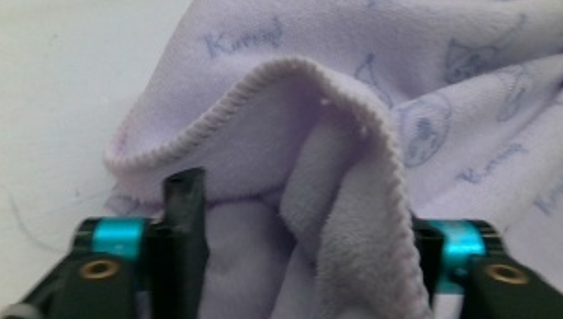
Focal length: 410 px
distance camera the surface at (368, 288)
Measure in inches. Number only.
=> 3.2
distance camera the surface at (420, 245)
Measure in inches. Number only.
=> 3.1
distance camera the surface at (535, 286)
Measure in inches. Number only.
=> 2.7
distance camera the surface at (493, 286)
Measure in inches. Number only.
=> 2.6
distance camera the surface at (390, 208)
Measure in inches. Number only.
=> 3.2
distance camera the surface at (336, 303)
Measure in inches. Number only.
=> 3.5
